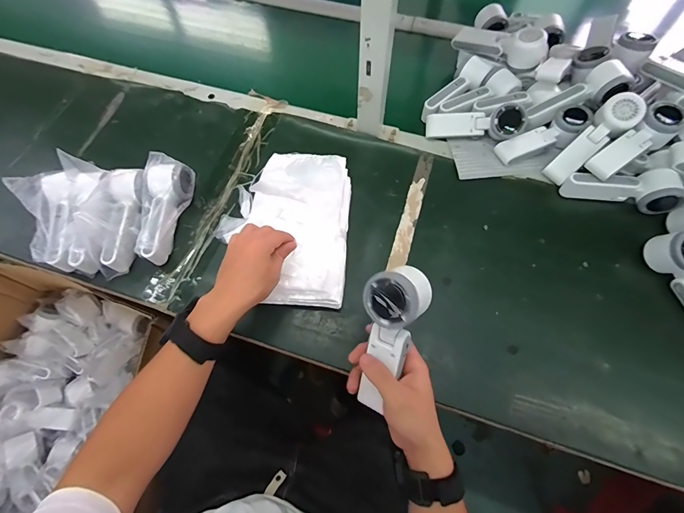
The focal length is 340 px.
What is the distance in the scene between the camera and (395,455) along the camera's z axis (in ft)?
1.285

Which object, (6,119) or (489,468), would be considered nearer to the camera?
(6,119)

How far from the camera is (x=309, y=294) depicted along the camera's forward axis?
1.590 feet

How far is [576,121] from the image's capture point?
57.7cm

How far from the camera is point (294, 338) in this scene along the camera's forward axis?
492 mm

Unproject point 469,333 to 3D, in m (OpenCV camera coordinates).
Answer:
(0.184, 0.111, 0.491)

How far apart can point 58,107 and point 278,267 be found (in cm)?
62.4

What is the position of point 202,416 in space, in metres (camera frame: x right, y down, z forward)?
(-0.271, 0.310, 0.662)

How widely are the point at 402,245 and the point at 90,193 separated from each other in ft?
1.584

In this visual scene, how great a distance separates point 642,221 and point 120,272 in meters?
0.833

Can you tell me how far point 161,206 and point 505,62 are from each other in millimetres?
669

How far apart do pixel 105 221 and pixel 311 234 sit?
310 millimetres

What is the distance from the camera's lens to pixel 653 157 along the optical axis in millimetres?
573

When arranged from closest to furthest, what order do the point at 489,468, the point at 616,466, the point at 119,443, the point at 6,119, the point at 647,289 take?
the point at 119,443, the point at 616,466, the point at 647,289, the point at 6,119, the point at 489,468

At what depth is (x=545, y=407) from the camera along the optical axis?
1.490 ft

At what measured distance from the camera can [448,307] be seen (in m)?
0.498

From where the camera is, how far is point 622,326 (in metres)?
0.498

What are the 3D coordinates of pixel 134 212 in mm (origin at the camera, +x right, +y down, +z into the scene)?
(-327, -69, 536)

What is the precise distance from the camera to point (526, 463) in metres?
1.041

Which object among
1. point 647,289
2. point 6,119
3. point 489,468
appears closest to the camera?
point 647,289

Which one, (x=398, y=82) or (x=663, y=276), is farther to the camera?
(x=398, y=82)

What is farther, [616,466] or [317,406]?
[317,406]

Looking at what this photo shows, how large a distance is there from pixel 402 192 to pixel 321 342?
283 millimetres
